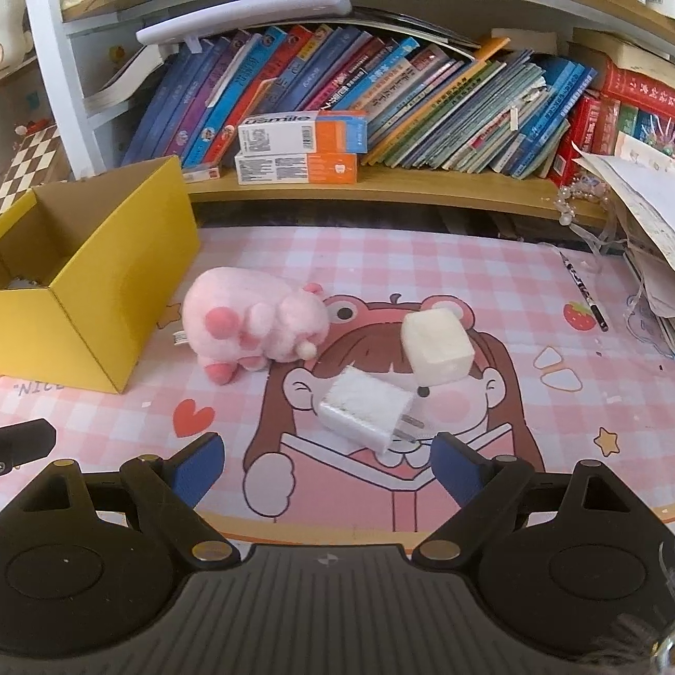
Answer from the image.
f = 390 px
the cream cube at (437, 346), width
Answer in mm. 50 mm
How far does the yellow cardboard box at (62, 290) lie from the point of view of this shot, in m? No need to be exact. 0.21 m
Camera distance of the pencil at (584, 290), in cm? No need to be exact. 34 cm
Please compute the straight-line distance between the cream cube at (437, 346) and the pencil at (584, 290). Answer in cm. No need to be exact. 21 cm
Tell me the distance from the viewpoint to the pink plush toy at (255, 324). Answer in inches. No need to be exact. 10 in
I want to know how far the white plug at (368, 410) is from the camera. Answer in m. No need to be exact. 0.24 m
